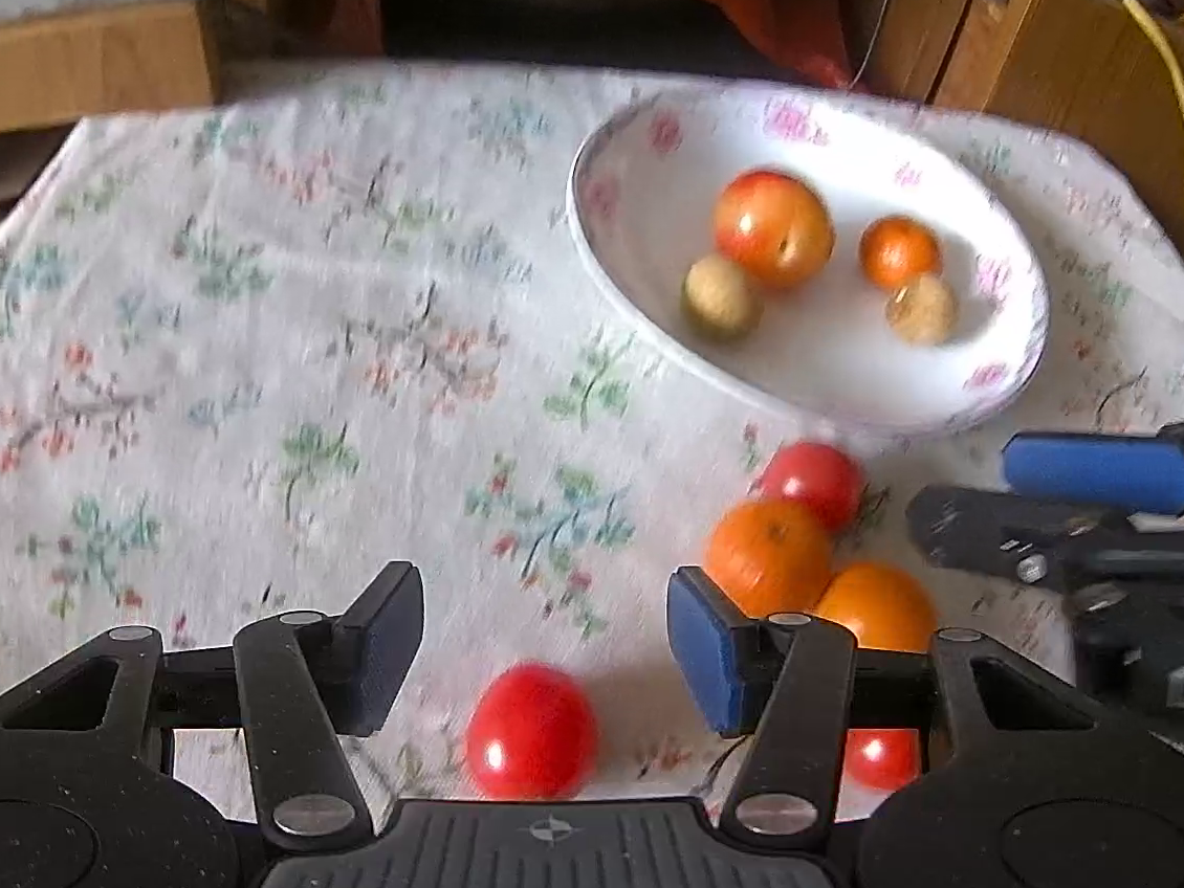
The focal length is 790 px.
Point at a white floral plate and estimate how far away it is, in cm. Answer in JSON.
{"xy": [1007, 363], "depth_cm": 23.9}
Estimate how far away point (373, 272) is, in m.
0.275
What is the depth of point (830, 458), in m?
0.219
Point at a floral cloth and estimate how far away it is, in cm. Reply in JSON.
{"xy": [237, 343], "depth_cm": 24.6}
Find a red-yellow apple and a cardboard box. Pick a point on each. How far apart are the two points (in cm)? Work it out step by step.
Red-yellow apple: at (771, 227), depth ≈ 25.5 cm
Cardboard box: at (1119, 115), depth ≈ 37.7 cm
Difference across the image ≈ 31.3 cm
Depth difference = 37.7 − 25.5 = 12.2 cm
Total distance = √(difference across the image² + depth difference²) = √(31.3² + 12.2²) = 33.6 cm
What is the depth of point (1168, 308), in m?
0.302
